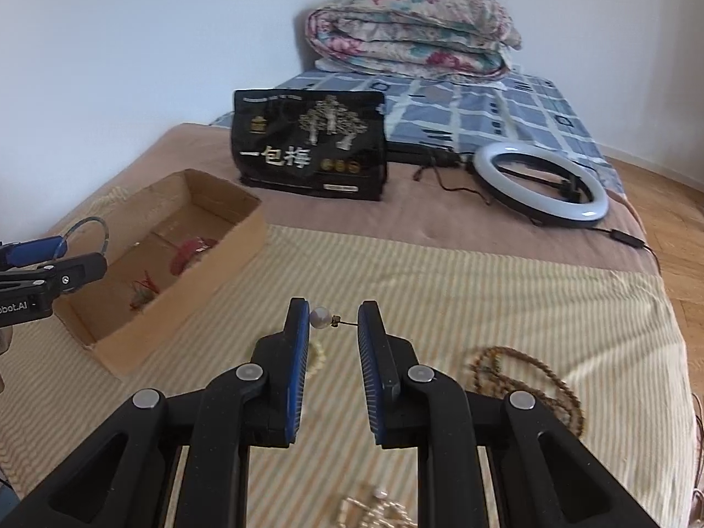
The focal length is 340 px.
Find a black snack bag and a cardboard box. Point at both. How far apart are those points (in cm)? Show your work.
Black snack bag: at (302, 141), depth ≈ 48.4 cm
Cardboard box: at (186, 203), depth ≈ 47.9 cm
Offset in the image plane ≈ 19.7 cm
Depth offset = 48.4 - 47.9 = 0.5 cm
Total distance = √(offset in the image plane² + depth offset²) = √(19.7² + 0.5²) = 19.7 cm
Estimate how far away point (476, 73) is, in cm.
99.5
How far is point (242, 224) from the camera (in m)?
0.356
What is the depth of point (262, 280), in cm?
36.9
